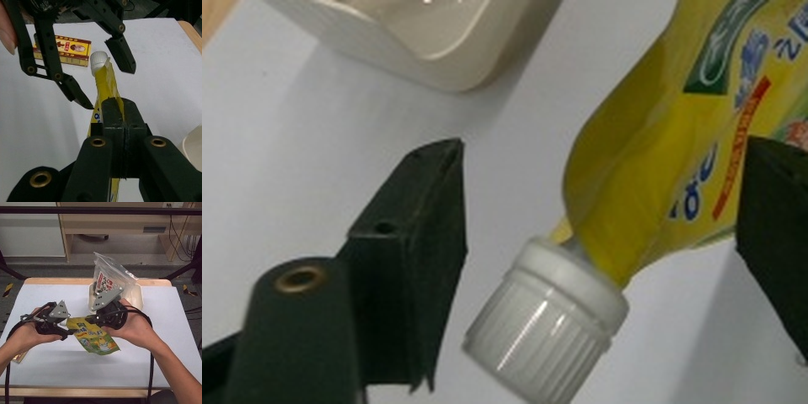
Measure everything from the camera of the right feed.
<question>Width across the white screw cap at (547, 324), please. Report lengths in centimetres.</question>
<answer>~1.9 centimetres</answer>
<question>How far is the white screw cap at (547, 324) from me, looking through this camera? Report lengths in centimetres.</question>
<answer>~8.0 centimetres</answer>
